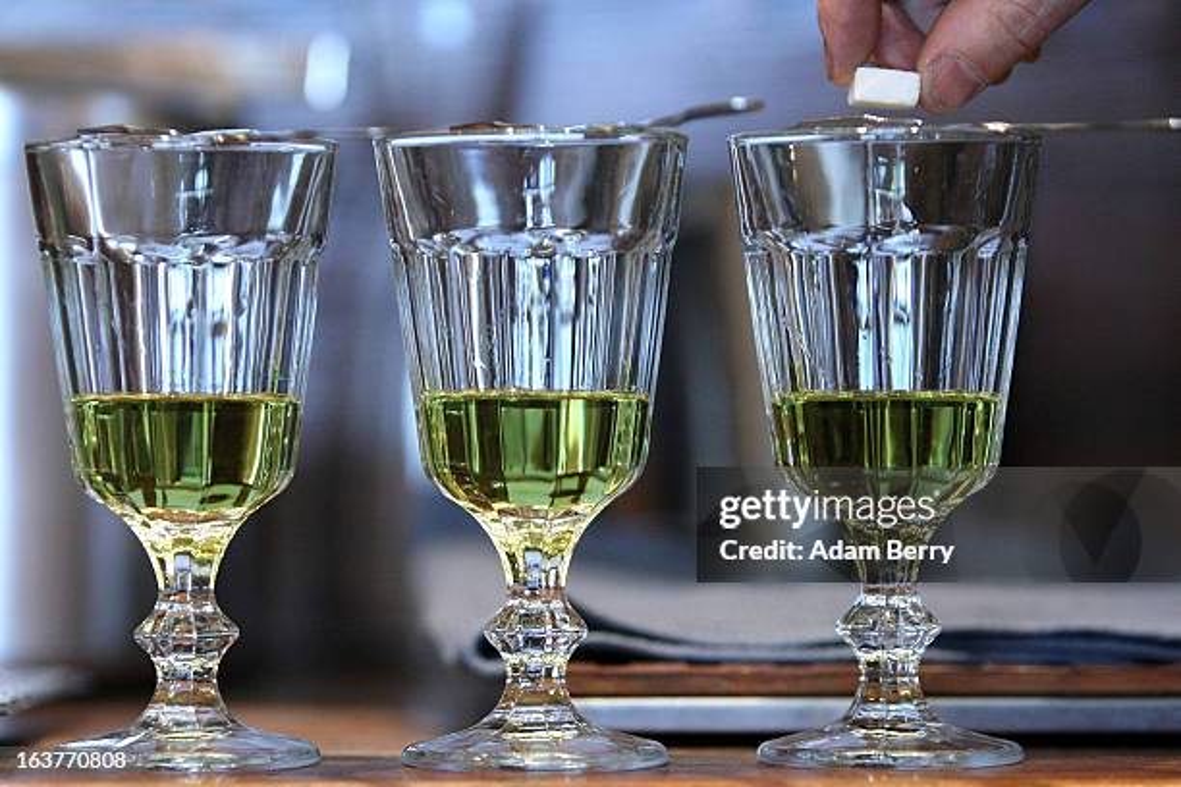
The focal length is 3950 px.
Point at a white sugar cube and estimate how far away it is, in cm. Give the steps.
Location: (884, 89)
Opposite edges: (850, 87), (919, 91)
Size in the image = √((919 − 850)² + (91 − 87)²) = 69 px
Actual size ≈ 1.8 cm
Depth = focal length × actual size / size in the image = 3950 × 1.8 / 69 = 103.0 cm
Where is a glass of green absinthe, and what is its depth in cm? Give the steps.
Location: (888, 373)
Opposite edges: (877, 118), (894, 766)
Size in the image = √((894 − 877)² + (766 − 118)²) = 648 px
Actual size ≈ 16.1 cm
Depth = focal length × actual size / size in the image = 3950 × 16.1 / 648 = 98.1 cm
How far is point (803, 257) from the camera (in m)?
0.986
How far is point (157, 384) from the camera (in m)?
0.982
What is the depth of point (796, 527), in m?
1.057
